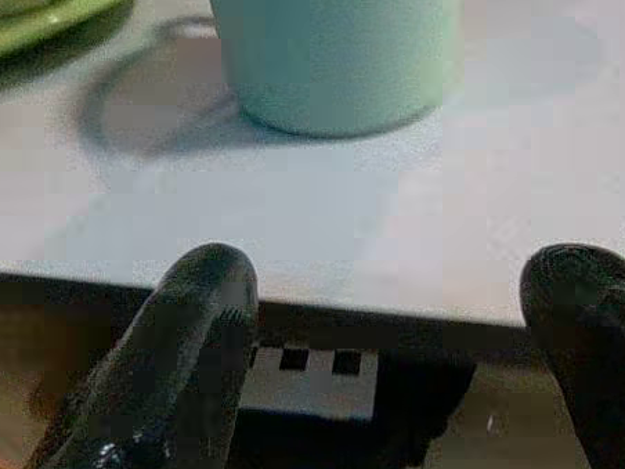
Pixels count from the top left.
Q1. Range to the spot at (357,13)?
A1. Approximately 14.9 cm.

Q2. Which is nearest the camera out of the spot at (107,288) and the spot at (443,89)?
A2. The spot at (107,288).

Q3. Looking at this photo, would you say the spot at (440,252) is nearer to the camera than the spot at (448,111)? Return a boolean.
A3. True

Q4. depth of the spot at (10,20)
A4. Approximately 24.6 cm.

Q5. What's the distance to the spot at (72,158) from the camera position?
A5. Approximately 17.8 cm.

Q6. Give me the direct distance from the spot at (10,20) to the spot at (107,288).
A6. Approximately 17.1 cm.

